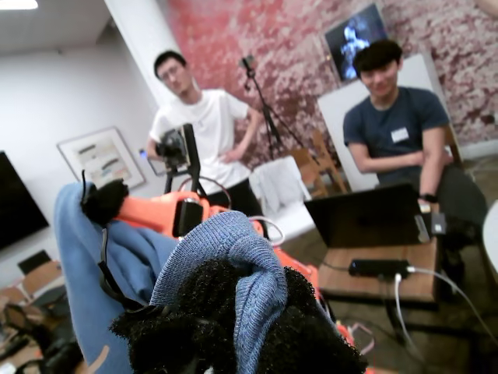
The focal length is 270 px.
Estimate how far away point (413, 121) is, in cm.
110.1
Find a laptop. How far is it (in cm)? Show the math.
Location: (379, 217)
Endpoints: (317, 229), (420, 212)
Span in pixels = sqrt((420 - 317)^2 + (229 - 212)^2) = 104 px
Physical span: about 29.7 cm
Depth = focal length * physical span / span in pixels = 270 * 29.7 / 104 = 77.1 cm
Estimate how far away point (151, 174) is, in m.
3.93
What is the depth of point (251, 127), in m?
1.43
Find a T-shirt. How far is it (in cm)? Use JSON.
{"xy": [391, 132], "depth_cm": 114.9}
